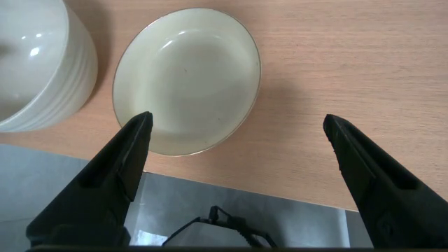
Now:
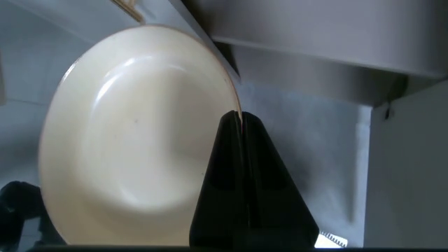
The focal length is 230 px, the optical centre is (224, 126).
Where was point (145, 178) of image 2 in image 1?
out of view
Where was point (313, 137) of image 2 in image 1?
[302, 214]
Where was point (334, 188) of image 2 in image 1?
out of view
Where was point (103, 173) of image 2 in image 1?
out of view
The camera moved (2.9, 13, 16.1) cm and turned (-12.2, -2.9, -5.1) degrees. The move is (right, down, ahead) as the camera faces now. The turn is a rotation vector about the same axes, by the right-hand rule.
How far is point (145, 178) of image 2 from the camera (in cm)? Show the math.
Match in image 1: out of view, so can't triangulate
Estimated depth: about 18.9 cm
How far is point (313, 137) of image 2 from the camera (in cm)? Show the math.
Match in image 1: (302, 214)
Lens distortion: small
Corrected for the turn = (302, 214) rotated by (12.2, 2.9, 5.1) degrees = (304, 169)
Parallax in y = 169 - 137 = 32 px
Pixels from centre = 169 - 126 = 43 px
Depth = (focal length * move down - pixels from centre * move ahead) / parallax = (230 * 13 - 43 * 16.1) / 32 = (2990 - 692.3) / 32 = 2297.7 / 32 = 71.8 cm
